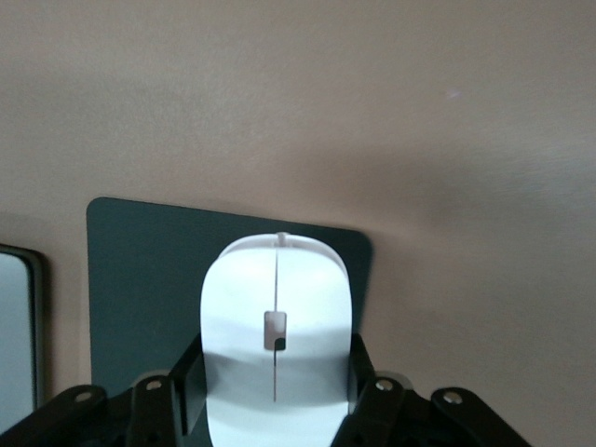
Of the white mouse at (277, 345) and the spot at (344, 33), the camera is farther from the spot at (344, 33).
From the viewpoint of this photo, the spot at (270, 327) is 0.13 m away.
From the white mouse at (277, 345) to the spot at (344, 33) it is 0.14 m.
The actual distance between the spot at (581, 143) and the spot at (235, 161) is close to 0.17 m.
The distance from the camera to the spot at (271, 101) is 0.18 m.
